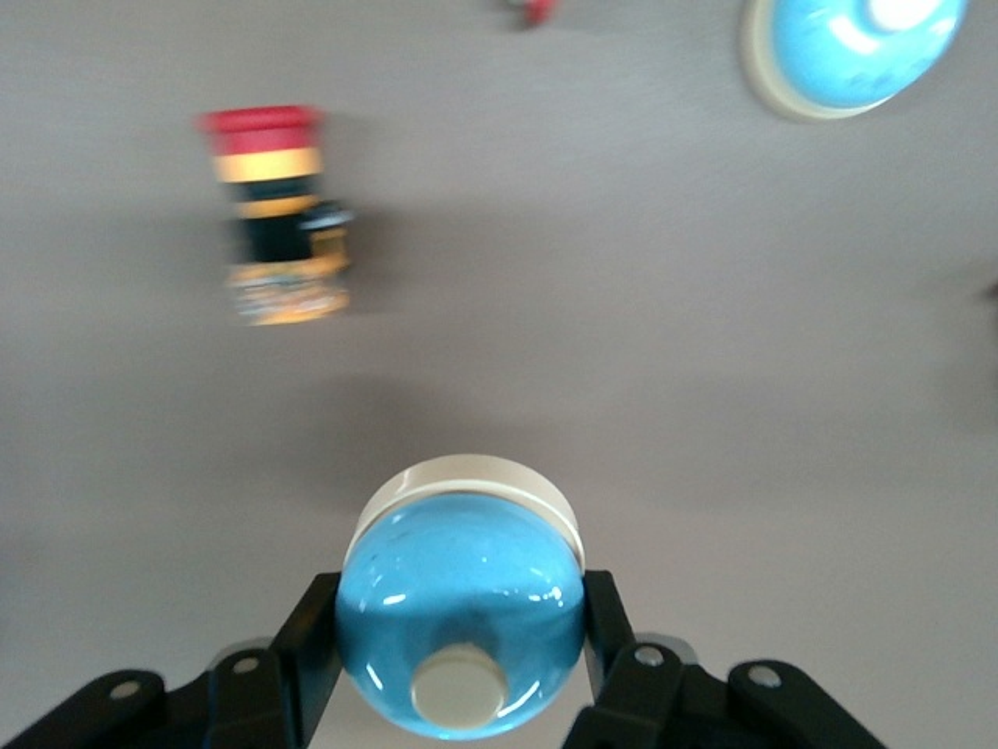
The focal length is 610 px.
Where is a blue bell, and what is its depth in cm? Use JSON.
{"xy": [459, 609], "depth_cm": 12.2}
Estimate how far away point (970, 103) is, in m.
0.230
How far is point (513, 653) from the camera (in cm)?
12.4
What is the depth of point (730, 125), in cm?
23.3
